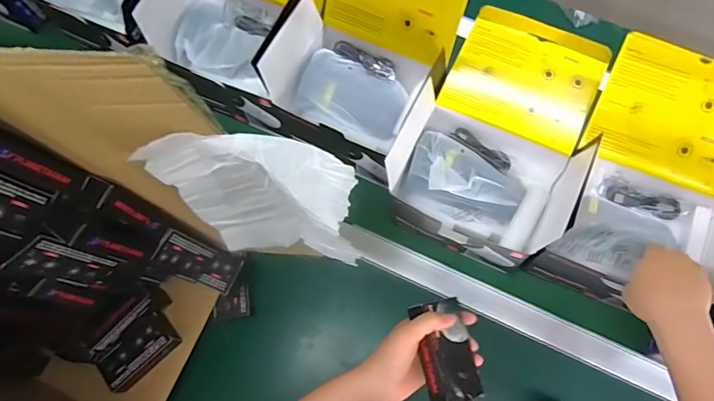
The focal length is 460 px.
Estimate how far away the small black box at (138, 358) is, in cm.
64.2
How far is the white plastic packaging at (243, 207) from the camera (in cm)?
46.5
